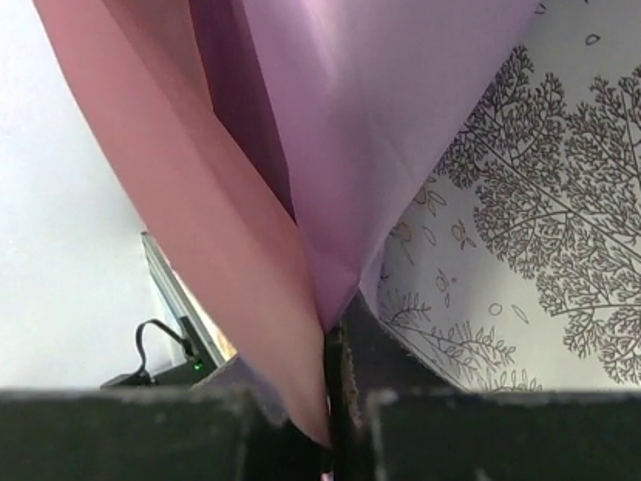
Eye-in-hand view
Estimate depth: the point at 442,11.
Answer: approximately 0.11m
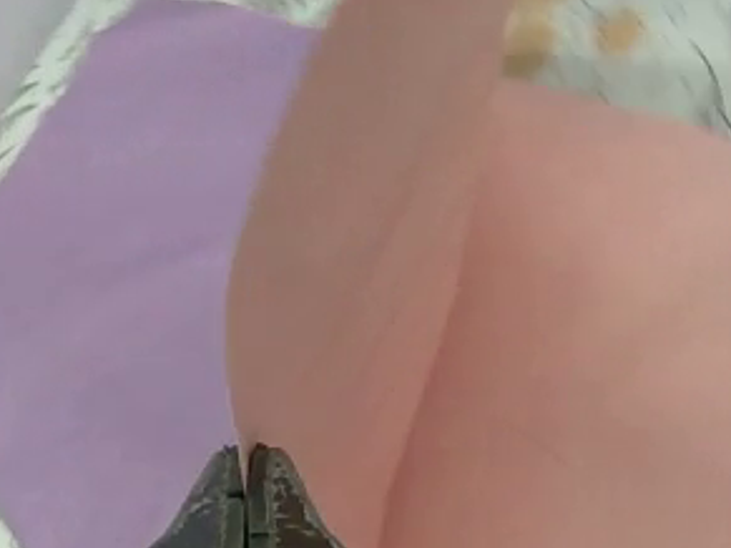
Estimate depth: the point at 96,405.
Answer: approximately 0.43m
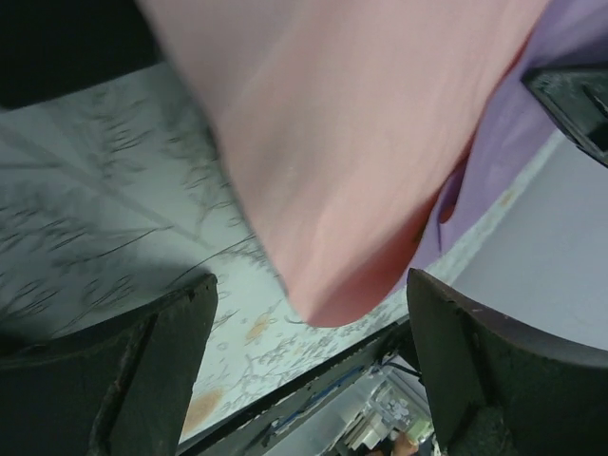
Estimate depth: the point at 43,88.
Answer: approximately 0.07m
